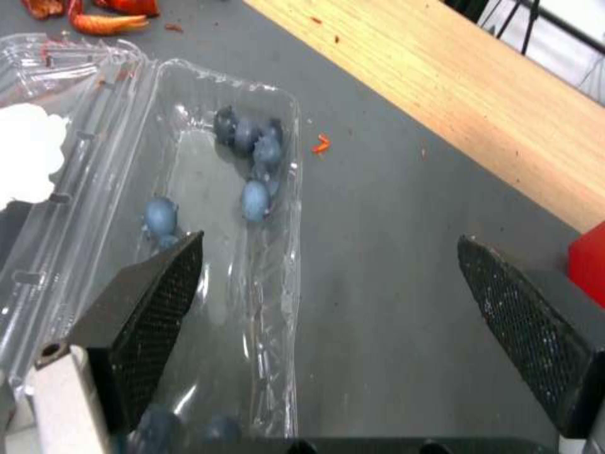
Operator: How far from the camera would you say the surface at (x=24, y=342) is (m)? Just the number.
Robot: 0.132
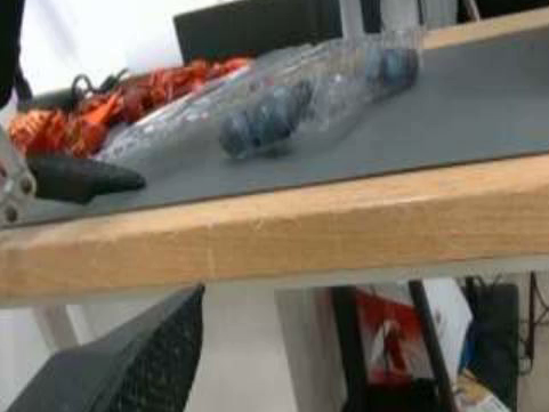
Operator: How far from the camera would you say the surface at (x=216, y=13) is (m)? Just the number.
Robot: 0.852
